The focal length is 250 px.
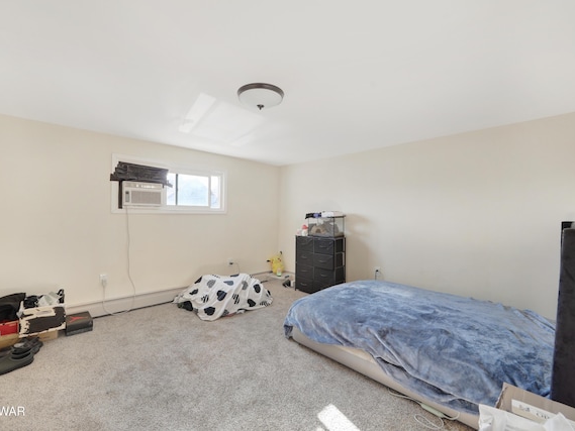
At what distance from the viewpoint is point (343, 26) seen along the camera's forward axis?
1.46 m

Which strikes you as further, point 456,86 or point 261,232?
point 261,232

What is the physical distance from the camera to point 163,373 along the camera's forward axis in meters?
2.01

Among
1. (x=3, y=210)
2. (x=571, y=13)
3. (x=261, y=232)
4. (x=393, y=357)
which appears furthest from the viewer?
(x=261, y=232)

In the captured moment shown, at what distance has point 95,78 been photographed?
1.88m

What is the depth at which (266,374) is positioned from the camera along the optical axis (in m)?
2.07

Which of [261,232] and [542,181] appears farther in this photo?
[261,232]

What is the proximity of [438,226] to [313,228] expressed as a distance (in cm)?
182

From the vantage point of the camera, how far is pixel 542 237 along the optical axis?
9.24 feet

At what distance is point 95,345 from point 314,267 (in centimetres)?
301

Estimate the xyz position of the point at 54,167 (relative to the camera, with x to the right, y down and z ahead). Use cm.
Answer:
(-276, -57, 281)

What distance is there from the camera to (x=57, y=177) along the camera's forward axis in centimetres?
282

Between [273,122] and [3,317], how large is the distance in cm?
336

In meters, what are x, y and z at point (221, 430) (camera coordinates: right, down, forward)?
(-0.40, 1.30, 1.50)

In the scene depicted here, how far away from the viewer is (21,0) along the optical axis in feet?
3.94

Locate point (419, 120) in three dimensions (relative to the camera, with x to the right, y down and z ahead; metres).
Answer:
(1.44, -1.04, 2.86)

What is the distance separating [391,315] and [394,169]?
2326 mm

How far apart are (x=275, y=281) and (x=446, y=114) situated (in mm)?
3783

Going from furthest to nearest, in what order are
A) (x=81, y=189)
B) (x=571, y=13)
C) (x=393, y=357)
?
(x=81, y=189) > (x=393, y=357) > (x=571, y=13)

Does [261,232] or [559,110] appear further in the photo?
[261,232]

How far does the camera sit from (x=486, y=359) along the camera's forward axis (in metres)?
1.65

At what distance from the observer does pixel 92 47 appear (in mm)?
1549

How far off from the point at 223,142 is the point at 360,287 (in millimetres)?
2669
